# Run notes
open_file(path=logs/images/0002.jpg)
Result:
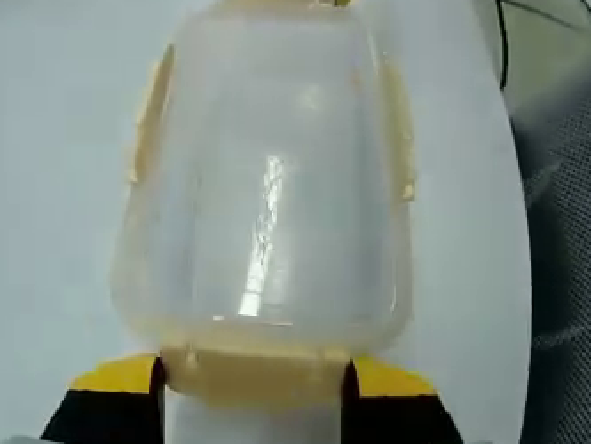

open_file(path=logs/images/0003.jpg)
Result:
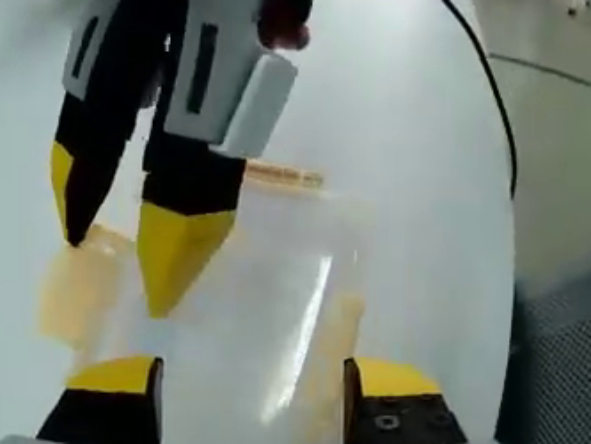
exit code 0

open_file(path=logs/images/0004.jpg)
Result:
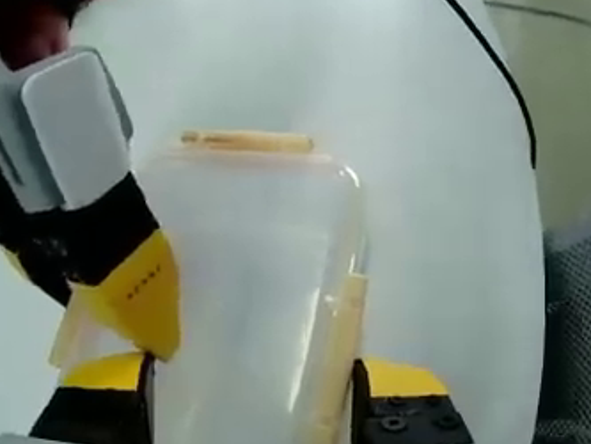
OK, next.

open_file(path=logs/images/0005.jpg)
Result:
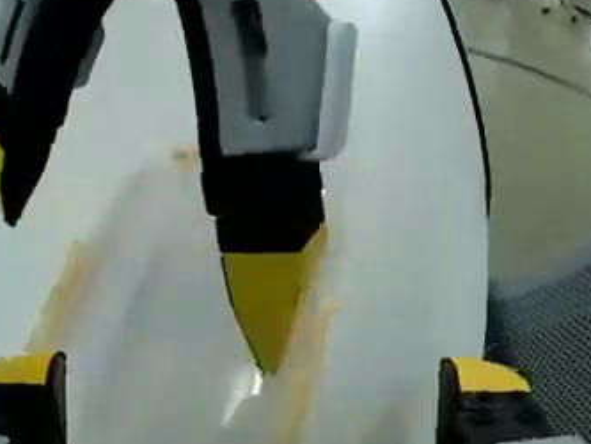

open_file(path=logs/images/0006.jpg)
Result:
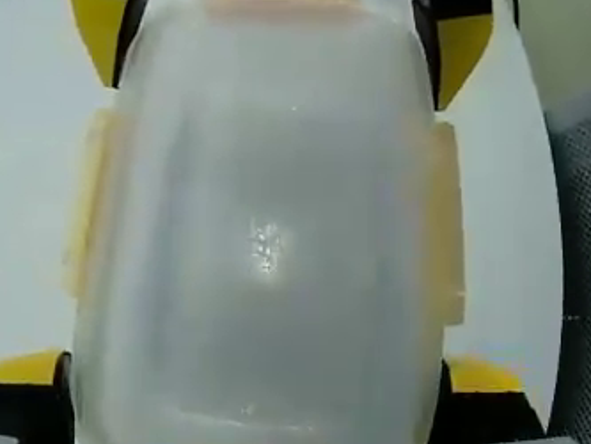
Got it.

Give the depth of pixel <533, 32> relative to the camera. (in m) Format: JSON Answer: {"estimate_m": 1.253}
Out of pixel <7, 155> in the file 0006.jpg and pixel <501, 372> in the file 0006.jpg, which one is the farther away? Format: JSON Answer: {"estimate": "pixel <7, 155> in the file 0006.jpg"}
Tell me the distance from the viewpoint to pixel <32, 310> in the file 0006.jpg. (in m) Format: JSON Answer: {"estimate_m": 0.167}
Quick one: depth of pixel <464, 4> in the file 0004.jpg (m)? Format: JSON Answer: {"estimate_m": 0.306}
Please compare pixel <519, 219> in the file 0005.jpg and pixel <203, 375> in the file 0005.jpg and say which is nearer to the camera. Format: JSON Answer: {"estimate": "pixel <203, 375> in the file 0005.jpg"}
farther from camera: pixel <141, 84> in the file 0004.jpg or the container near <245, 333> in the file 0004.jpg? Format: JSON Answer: {"estimate": "pixel <141, 84> in the file 0004.jpg"}
